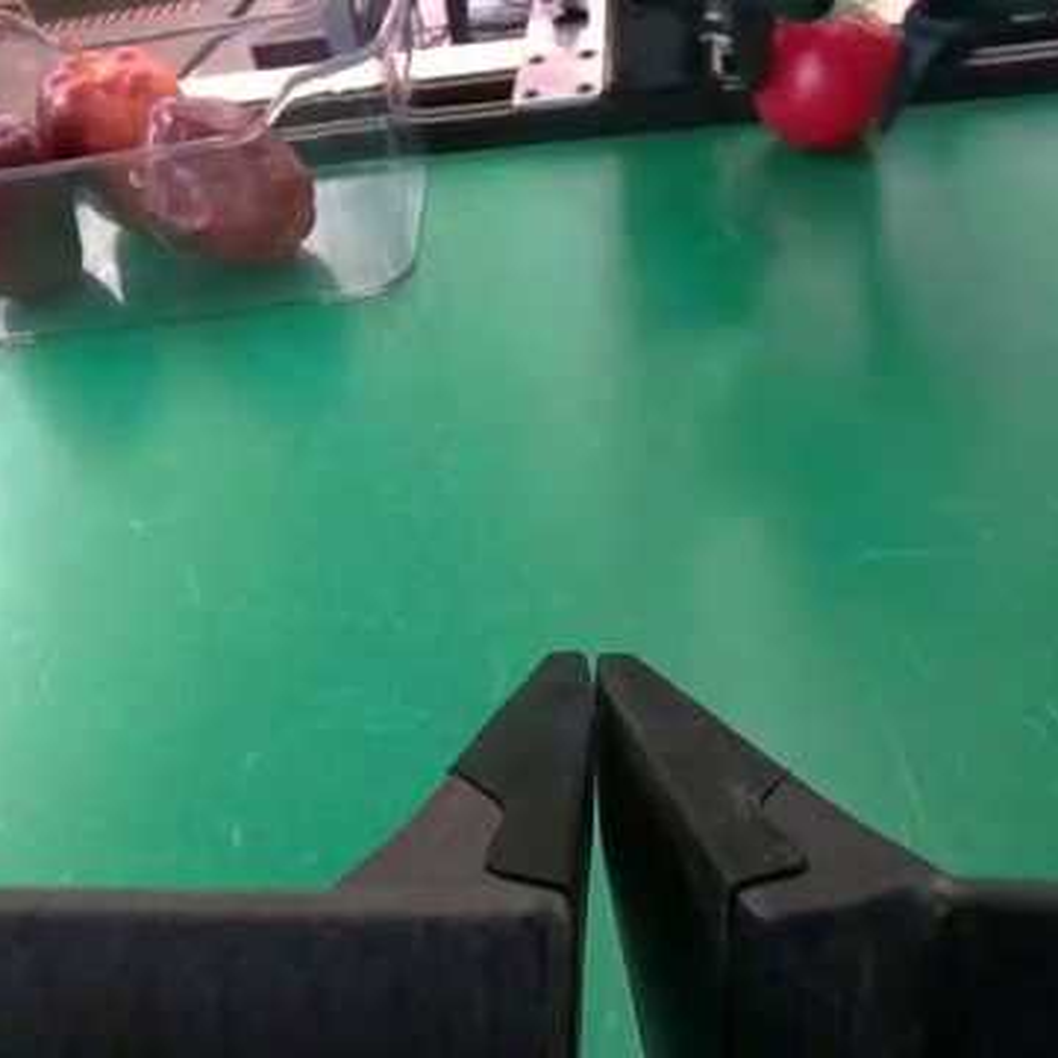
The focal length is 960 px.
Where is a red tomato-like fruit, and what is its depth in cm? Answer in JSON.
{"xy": [836, 54], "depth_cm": 43.0}
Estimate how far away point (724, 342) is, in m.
0.379
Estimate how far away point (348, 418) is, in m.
0.380
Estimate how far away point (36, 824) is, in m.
0.267
